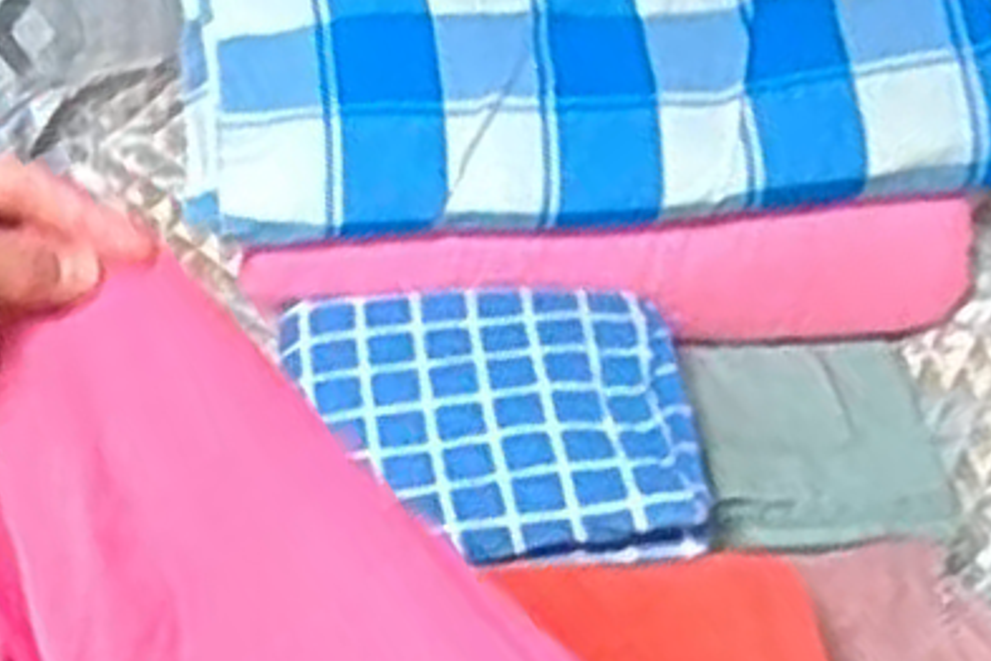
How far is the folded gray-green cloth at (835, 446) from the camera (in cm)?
128.8
